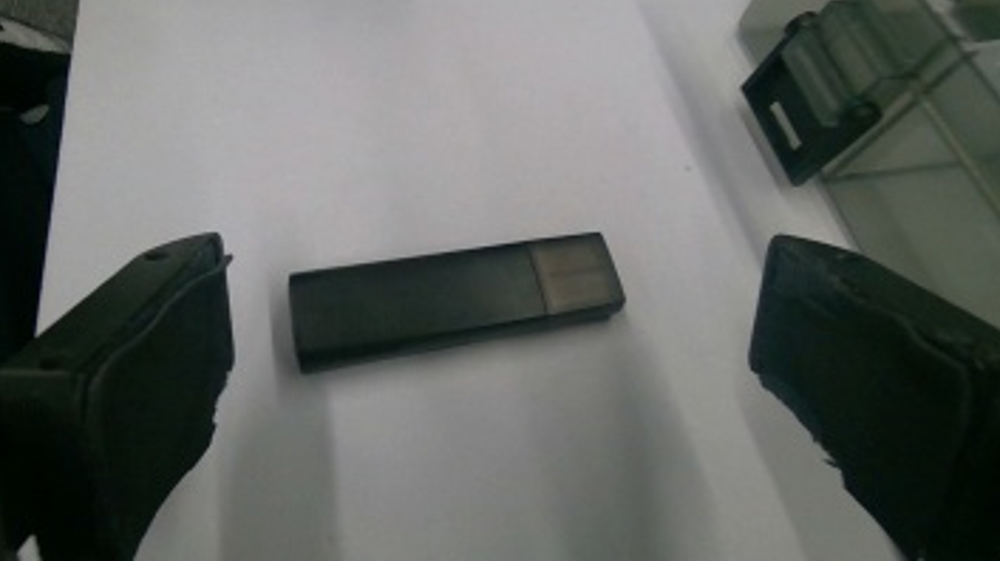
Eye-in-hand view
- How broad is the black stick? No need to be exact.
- approximately 17mm
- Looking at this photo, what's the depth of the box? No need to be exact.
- approximately 106mm
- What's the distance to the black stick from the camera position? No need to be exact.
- approximately 113mm
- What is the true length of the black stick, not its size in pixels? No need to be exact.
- approximately 61mm
